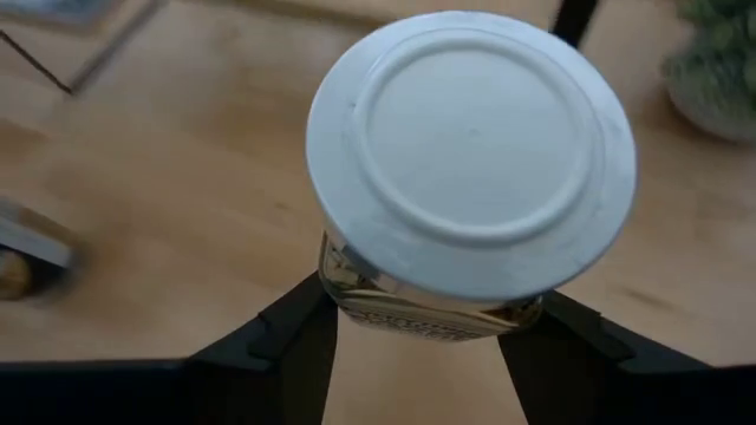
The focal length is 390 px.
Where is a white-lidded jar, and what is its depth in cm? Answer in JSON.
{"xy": [466, 165], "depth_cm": 4.9}
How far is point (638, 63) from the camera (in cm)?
31.1
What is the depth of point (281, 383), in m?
0.058
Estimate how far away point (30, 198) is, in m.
0.308
